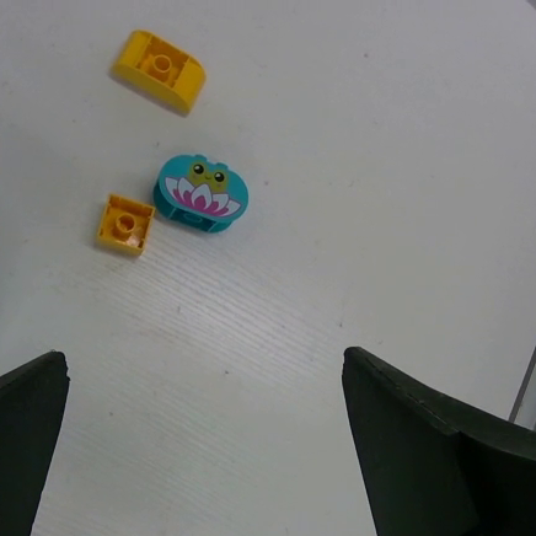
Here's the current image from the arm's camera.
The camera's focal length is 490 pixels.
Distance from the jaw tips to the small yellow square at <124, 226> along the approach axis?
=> around 16.9 cm
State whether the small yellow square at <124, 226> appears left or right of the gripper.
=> left
